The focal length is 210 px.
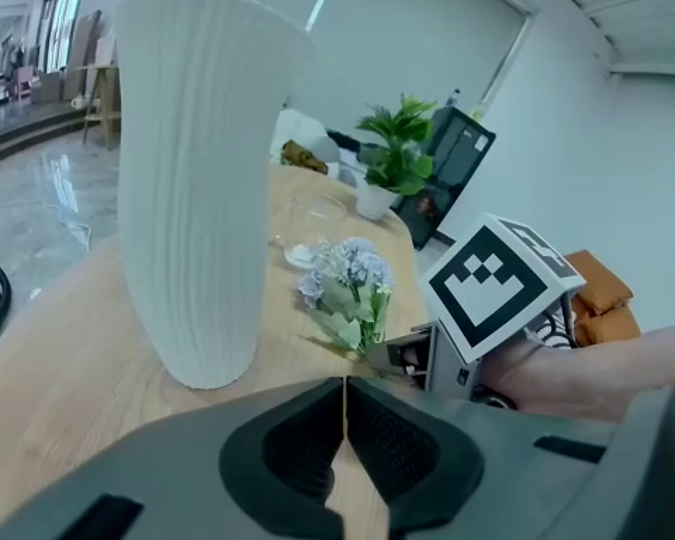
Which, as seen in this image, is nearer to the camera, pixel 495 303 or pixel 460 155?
pixel 495 303

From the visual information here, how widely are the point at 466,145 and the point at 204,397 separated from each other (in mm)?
1741

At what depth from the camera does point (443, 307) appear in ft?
0.406

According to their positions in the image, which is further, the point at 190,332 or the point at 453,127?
the point at 453,127

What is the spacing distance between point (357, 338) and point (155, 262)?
0.206 metres

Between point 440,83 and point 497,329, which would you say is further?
point 440,83

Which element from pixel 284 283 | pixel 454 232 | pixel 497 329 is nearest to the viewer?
pixel 497 329

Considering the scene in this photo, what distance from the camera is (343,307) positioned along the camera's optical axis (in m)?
0.241

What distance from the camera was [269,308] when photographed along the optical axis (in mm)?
254

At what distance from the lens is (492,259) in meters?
0.101

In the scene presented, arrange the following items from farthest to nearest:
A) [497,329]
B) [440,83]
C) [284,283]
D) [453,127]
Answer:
[440,83] → [453,127] → [284,283] → [497,329]

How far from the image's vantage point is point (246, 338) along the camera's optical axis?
15.5 cm

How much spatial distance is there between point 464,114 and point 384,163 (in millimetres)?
1225

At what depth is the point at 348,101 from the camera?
1.719 meters

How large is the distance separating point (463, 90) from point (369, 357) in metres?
2.412

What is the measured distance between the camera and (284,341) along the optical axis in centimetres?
23.0

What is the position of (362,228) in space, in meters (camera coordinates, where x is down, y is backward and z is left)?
(-0.104, -0.524, -0.061)

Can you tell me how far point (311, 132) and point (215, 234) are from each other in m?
1.930

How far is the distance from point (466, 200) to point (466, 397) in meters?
2.256

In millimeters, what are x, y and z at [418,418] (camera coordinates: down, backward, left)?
(60, -72, -32)

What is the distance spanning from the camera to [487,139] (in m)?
1.142

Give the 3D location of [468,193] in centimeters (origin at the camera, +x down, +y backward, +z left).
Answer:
(-75.6, -181.0, -127.9)

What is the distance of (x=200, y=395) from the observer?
15.5 centimetres
